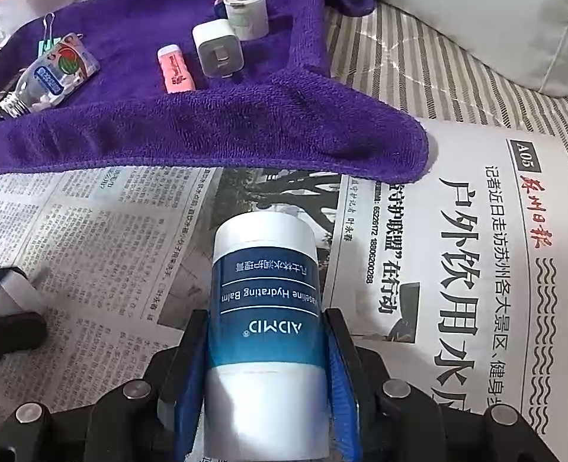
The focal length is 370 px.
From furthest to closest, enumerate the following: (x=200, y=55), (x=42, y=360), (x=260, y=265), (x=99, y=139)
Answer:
(x=200, y=55), (x=99, y=139), (x=42, y=360), (x=260, y=265)

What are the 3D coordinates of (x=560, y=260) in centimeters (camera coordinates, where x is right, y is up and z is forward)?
(11.7, -1.3, 12.2)

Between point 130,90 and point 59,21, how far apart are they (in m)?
0.204

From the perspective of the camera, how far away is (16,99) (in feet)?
0.642

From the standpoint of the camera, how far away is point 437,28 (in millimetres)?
226

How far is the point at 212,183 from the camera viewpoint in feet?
0.553

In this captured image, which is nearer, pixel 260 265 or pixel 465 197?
pixel 260 265

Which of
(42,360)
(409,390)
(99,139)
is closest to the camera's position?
(409,390)

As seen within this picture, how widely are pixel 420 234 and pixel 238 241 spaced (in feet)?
0.245

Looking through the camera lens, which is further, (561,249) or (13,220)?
(13,220)

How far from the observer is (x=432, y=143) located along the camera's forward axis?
161 mm

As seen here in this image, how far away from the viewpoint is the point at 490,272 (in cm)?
12.6

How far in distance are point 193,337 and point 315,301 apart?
1.47 inches

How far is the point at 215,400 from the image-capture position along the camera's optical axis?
0.297 ft

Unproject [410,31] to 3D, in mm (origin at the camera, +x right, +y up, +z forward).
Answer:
(98, 151, 237)

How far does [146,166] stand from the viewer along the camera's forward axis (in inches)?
7.07

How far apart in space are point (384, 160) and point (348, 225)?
3.3cm

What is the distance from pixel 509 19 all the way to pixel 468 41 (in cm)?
4.2

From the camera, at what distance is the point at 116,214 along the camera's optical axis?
0.546ft

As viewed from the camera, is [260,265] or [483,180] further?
[483,180]

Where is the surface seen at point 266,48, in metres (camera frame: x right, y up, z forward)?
(-0.011, 0.124, 0.226)

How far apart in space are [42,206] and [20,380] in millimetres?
102

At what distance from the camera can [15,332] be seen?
0.371ft
